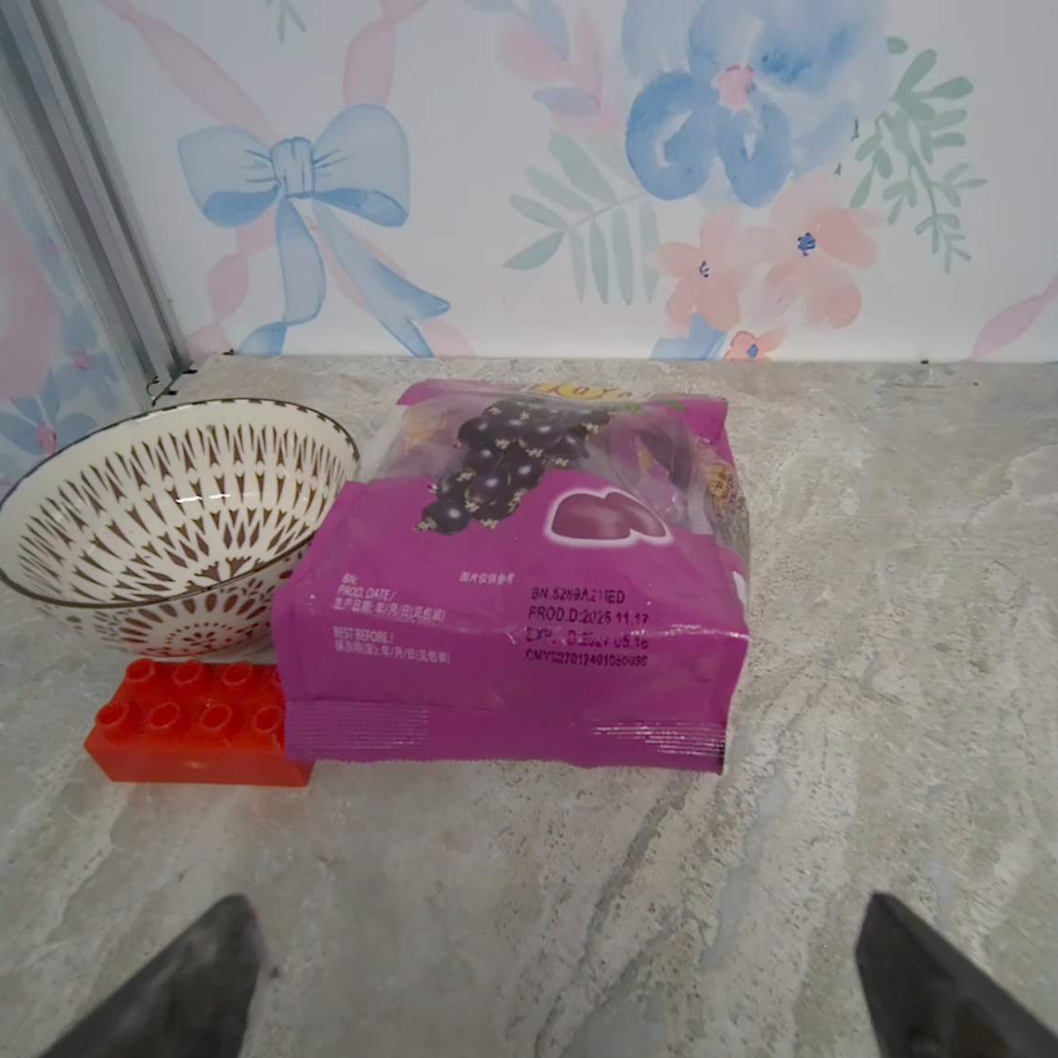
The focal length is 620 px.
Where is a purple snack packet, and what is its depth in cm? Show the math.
Pixel: (511, 596)
Edges: (296, 568), (748, 581)
Span in pixels = √((748 - 296)² + (581 - 568)²) = 452 px
Physical span ≈ 13.0 cm
Depth = focal length · physical span / span in pixels = 620 · 13.0 / 452 = 17.8 cm
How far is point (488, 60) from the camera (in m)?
0.36
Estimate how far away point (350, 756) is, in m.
0.19
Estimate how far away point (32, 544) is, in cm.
21.1
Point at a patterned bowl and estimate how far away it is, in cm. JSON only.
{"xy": [168, 522], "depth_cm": 25.1}
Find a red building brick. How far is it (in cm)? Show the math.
Pixel: (196, 721)
Edges: (94, 720), (284, 725)
Span in pixels = √((284 - 94)² + (725 - 720)²) = 190 px
Physical span ≈ 6.0 cm
Depth = focal length · physical span / span in pixels = 620 · 6.0 / 190 = 19.6 cm
